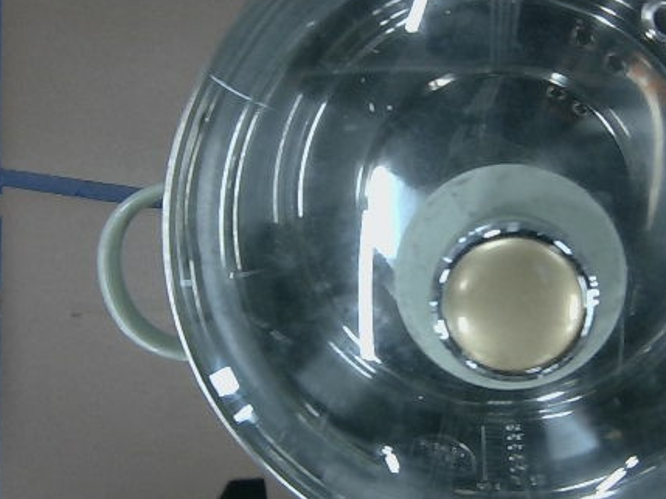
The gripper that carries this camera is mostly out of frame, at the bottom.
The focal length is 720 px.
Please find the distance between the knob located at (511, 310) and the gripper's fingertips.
Around 0.049 metres to the knob located at (511, 310).
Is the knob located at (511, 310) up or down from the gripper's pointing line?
Move up.
